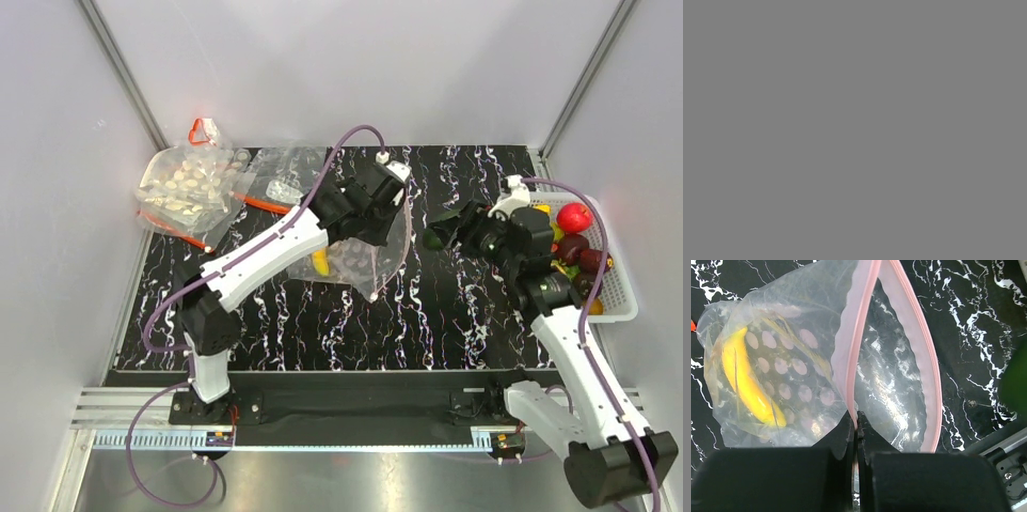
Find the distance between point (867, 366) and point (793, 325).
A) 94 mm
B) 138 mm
B) 138 mm
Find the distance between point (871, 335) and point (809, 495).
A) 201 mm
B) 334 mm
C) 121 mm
B) 334 mm
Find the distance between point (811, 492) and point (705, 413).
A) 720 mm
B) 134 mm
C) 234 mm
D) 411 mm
D) 411 mm
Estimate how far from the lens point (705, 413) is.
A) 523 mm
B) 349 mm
B) 349 mm
